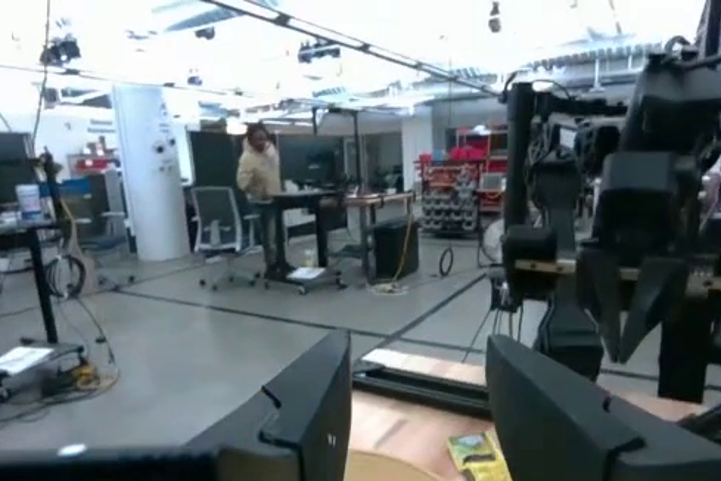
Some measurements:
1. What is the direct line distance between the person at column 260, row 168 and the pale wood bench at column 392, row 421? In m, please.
~4.22 metres
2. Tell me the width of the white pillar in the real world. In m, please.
Something like 0.65 metres.
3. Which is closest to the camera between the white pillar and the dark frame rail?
Should be the dark frame rail.
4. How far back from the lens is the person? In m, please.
The depth is 4.60 metres.
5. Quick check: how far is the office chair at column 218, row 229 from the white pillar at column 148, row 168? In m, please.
Close to 1.59 metres.
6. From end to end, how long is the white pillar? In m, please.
Roughly 2.13 metres.
